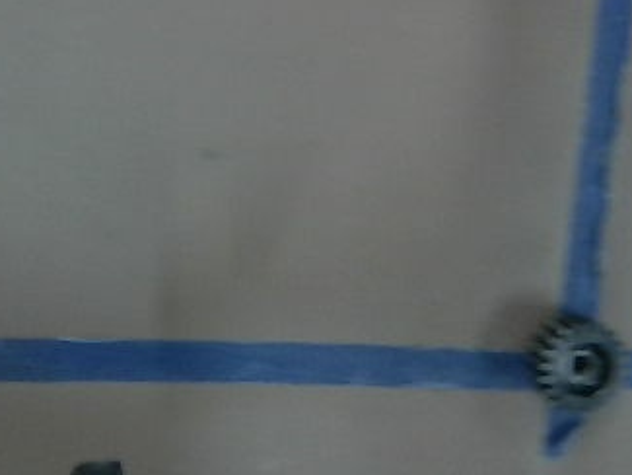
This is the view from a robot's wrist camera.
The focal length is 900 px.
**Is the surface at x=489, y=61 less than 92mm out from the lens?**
no

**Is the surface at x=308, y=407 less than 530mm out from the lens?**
yes

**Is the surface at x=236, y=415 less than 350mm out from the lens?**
yes

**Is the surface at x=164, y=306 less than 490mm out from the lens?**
yes

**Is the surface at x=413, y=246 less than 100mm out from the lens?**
no

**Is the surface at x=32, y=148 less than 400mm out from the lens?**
yes

